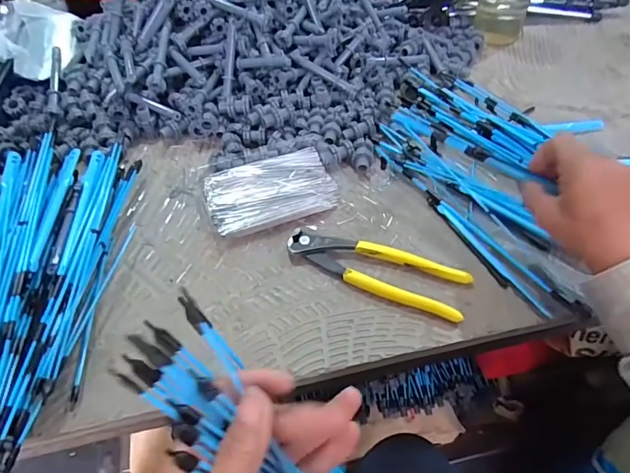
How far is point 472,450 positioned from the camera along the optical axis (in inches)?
40.15

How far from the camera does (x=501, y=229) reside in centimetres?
44.1

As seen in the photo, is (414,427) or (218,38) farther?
(414,427)

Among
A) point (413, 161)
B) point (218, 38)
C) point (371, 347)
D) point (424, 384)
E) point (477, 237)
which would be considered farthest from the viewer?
point (424, 384)

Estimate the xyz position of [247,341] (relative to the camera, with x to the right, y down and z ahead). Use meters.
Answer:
(-0.056, 0.087, 0.379)

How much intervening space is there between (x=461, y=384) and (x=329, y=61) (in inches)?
24.75

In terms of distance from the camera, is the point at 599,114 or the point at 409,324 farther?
the point at 599,114

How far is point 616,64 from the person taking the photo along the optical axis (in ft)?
2.00

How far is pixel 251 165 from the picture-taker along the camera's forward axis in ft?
1.60

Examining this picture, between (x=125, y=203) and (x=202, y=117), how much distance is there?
0.13m

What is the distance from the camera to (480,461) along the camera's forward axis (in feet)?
3.13

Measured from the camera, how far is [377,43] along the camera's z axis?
59.2 centimetres

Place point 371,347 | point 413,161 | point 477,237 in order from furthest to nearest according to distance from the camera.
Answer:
point 413,161 → point 477,237 → point 371,347

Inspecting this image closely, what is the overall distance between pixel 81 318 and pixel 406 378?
0.62 m

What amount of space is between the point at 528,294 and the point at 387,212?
0.494ft

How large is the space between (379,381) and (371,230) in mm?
434

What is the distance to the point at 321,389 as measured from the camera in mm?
771

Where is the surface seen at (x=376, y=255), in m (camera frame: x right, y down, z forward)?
(0.057, 0.018, 0.420)

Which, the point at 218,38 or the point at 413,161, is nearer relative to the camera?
the point at 413,161

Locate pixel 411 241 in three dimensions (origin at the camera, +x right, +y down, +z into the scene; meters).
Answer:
(0.094, 0.005, 0.441)

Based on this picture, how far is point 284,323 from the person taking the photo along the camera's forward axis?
0.39m

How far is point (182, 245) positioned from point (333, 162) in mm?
179

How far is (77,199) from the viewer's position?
0.43m
